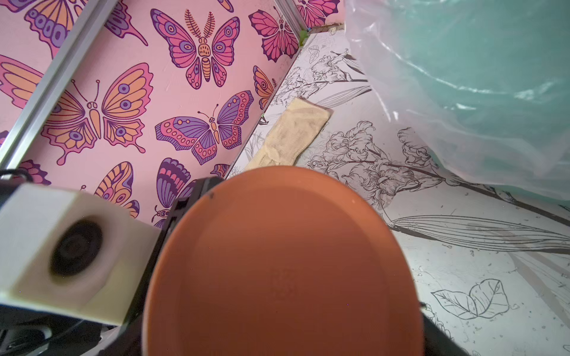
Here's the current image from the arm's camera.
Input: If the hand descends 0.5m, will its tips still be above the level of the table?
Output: no
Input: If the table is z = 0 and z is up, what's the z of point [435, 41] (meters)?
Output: It's 0.247m up.
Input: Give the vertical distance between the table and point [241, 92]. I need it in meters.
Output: It's 0.054m up.
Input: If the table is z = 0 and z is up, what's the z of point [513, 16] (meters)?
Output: Its height is 0.252m.
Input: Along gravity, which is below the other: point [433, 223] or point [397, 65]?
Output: Point [433, 223] is lower.
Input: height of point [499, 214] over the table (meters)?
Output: Its height is 0.000m.
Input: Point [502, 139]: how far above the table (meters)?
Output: Its height is 0.211m.
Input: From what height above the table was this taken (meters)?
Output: The camera is at 0.338m.
